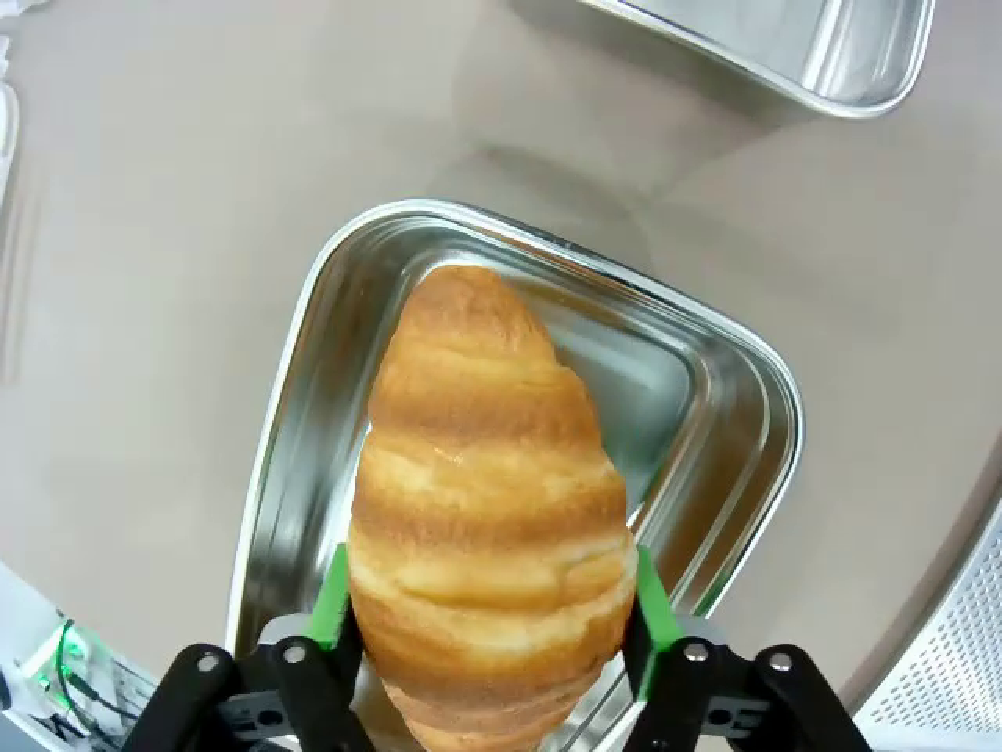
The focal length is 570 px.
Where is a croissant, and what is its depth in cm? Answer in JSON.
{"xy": [489, 470], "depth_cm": 9.8}
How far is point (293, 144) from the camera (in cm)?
17.0
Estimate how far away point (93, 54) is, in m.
0.164
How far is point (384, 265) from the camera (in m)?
0.157
